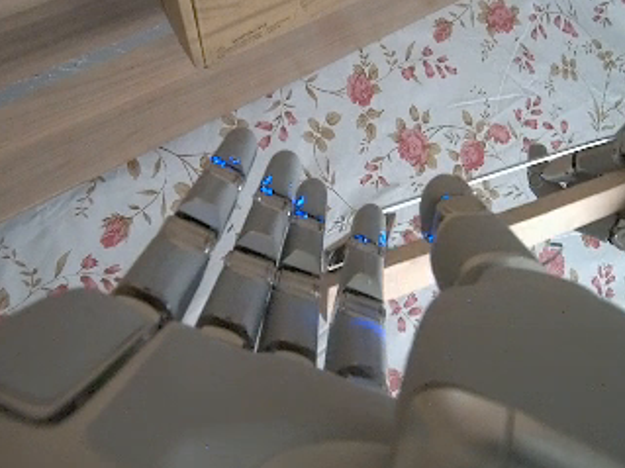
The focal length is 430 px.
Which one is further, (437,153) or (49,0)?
(437,153)

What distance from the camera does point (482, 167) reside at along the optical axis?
73.9 centimetres

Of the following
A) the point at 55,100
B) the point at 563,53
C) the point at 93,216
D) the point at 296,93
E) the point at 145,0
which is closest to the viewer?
the point at 145,0

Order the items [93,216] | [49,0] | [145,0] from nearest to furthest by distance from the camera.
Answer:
[49,0] < [145,0] < [93,216]

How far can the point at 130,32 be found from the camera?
0.320 metres

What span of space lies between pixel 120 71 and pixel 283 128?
303 mm

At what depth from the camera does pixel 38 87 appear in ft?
1.038

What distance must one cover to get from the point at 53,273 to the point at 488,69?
2.407 feet

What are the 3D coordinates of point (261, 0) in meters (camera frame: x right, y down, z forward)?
(-0.027, -0.111, 0.229)

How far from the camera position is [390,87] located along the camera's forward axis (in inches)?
27.62

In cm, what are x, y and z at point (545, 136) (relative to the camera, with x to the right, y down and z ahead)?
(41.0, -15.8, 78.8)

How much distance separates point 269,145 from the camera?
24.88 inches

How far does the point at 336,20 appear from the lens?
1.720ft

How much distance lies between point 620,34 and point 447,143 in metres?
0.457

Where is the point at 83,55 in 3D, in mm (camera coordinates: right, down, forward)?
(-166, -119, 314)

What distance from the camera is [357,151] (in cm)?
67.3

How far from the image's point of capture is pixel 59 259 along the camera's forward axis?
0.536m

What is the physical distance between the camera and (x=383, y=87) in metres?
0.697

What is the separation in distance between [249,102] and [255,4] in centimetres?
40.4

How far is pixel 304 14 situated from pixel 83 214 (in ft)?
1.357

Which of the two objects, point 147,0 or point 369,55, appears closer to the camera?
point 147,0

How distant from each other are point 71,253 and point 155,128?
0.186 metres

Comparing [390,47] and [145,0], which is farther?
[390,47]
